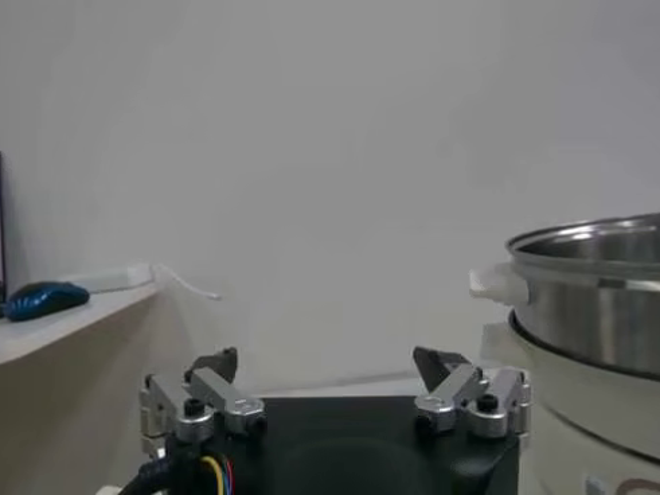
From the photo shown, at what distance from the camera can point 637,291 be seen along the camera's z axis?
274 mm

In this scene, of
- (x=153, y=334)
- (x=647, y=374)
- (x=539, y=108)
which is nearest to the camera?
(x=647, y=374)

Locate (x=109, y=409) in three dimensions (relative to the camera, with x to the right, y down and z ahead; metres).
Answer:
(-0.372, 0.272, 0.715)

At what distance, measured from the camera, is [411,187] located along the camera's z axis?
26.28 inches

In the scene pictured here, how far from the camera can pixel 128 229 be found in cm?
68.9

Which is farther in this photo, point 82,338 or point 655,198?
point 82,338

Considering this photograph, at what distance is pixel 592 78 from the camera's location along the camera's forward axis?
0.644 m

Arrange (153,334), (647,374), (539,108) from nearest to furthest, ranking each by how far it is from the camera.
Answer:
(647,374) < (539,108) < (153,334)

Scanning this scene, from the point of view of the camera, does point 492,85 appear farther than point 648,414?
Yes

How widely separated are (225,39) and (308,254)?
1.148 feet

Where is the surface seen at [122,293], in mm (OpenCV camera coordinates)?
(-286, 64, 591)

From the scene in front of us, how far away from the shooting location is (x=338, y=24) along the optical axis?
653 millimetres

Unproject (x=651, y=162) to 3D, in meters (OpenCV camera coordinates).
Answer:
(0.455, -0.121, 0.652)

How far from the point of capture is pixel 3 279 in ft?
2.194

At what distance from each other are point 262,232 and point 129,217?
8.55 inches

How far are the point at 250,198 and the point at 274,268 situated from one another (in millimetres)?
114

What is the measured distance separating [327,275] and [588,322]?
0.420 metres

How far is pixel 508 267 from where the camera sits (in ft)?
1.312

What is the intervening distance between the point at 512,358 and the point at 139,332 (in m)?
0.566

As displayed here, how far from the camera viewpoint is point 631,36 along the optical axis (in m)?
0.637

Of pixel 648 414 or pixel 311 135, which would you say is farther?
pixel 311 135

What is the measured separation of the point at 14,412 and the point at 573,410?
2.752 ft

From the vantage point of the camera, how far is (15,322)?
47.3 cm
